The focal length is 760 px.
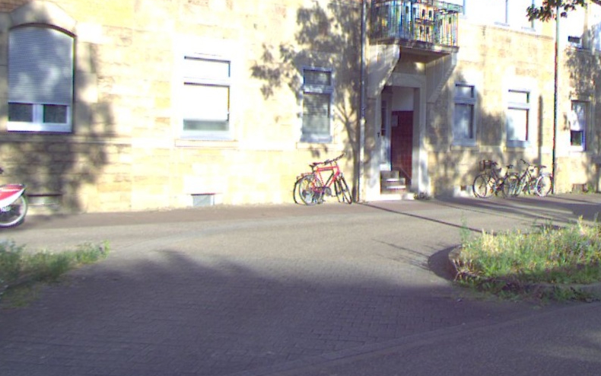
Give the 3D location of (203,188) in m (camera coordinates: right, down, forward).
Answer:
(-2.11, 0.00, 16.80)

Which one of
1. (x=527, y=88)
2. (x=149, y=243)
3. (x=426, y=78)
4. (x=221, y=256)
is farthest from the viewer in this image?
(x=527, y=88)

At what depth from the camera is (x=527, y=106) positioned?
2421cm

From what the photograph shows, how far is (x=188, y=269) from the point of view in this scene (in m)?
9.22

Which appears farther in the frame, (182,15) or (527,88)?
(527,88)

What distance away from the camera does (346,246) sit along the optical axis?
11.4 meters

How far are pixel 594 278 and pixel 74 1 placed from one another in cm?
1099

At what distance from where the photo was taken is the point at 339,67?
19.0m

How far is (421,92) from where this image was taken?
20.9 meters

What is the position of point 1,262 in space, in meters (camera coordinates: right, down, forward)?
(-3.28, 0.79, 8.57)

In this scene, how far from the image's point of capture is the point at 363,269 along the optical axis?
31.2ft

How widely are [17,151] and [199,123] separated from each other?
4.04 meters

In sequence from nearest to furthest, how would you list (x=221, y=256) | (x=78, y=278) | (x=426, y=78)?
(x=78, y=278) < (x=221, y=256) < (x=426, y=78)

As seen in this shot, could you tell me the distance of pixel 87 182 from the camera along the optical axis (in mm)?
15086

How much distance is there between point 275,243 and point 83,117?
5.75m

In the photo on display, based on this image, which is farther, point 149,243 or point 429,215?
point 429,215

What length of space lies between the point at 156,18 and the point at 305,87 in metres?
4.18

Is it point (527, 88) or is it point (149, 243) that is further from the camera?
point (527, 88)

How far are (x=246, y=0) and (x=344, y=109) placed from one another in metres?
3.78

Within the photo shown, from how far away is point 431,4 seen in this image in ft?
68.3

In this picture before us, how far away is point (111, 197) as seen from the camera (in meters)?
15.4

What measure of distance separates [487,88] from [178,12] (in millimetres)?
10499

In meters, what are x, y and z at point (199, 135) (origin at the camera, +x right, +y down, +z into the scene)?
(-2.19, -1.11, 16.67)
